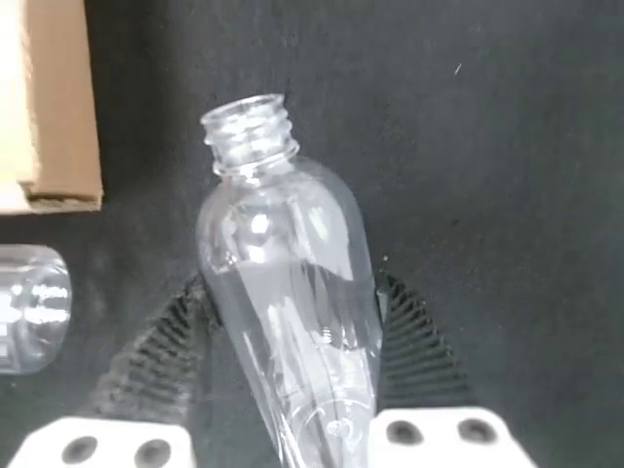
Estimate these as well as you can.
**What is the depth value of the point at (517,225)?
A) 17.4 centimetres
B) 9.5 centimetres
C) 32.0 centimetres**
A

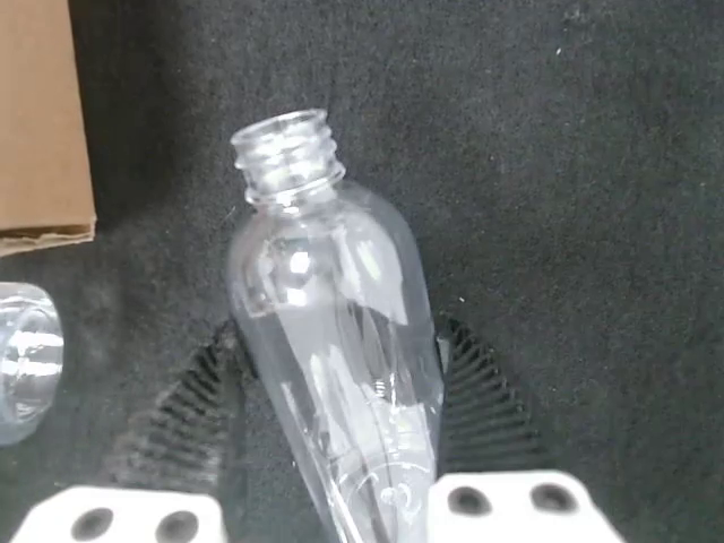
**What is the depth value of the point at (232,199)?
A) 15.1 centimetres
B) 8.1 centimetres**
A

